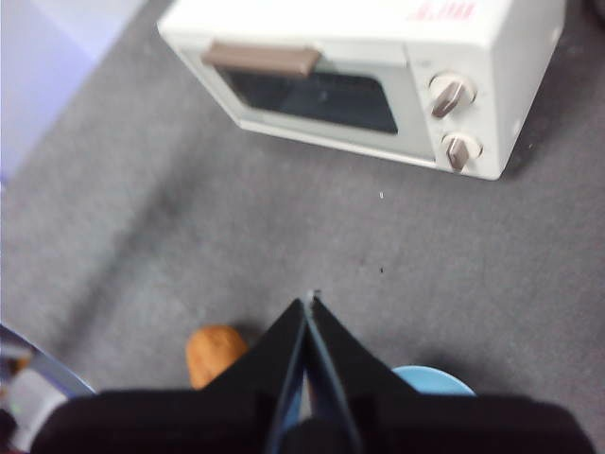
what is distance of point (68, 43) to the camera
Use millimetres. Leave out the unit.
886
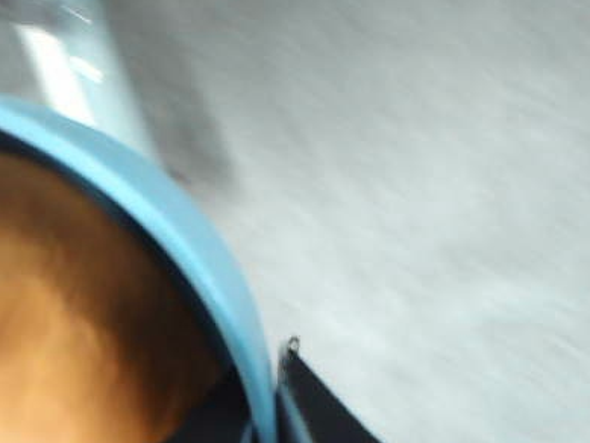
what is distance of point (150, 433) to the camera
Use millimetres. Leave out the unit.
108
